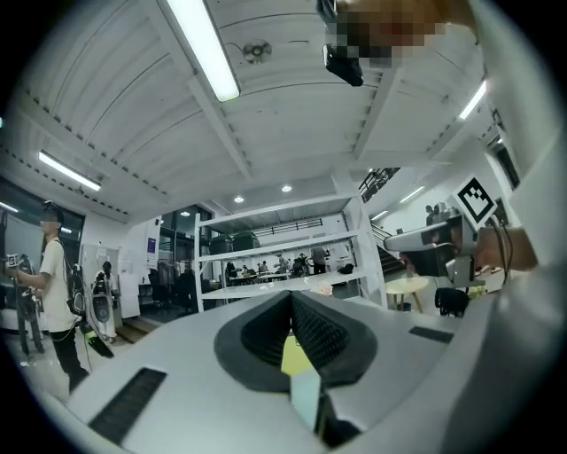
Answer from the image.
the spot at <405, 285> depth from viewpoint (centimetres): 115.5
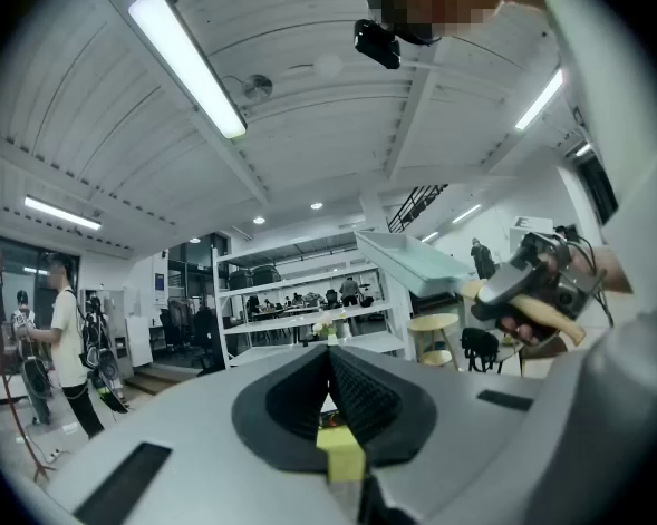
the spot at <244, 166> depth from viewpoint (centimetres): 165.5
